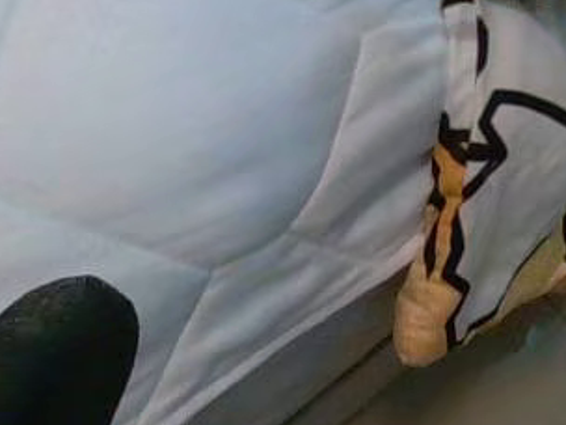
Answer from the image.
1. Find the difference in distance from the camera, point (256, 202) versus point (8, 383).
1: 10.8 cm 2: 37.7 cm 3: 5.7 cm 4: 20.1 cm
4: 20.1 cm
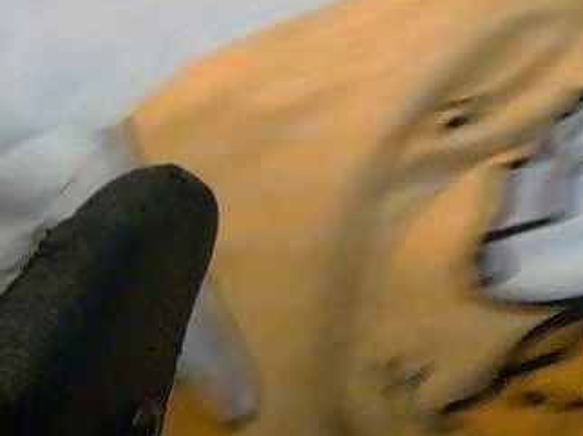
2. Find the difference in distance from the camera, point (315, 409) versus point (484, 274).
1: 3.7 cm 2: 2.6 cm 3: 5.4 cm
3: 5.4 cm
